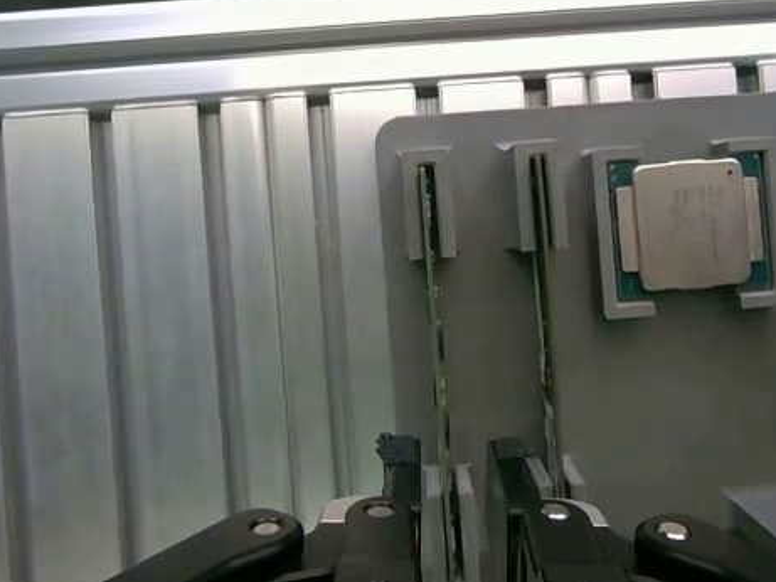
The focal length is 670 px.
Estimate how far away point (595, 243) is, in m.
0.233
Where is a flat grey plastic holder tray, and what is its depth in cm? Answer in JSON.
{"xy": [675, 423], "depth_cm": 23.4}
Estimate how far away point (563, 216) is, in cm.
21.2
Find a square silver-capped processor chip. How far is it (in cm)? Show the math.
Pixel: (689, 224)
Edges: (687, 160), (696, 287)
Span in pixels = √((696 − 687)² + (287 − 160)²) = 127 px
True span ≈ 4.3 cm
Depth = focal length × true span ÷ span in pixels = 670 × 4.3 ÷ 127 = 22.7 cm
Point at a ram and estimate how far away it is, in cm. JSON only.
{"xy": [436, 340], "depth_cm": 21.8}
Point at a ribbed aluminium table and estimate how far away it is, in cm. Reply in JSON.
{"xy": [137, 357], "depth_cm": 23.7}
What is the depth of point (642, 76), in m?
0.248
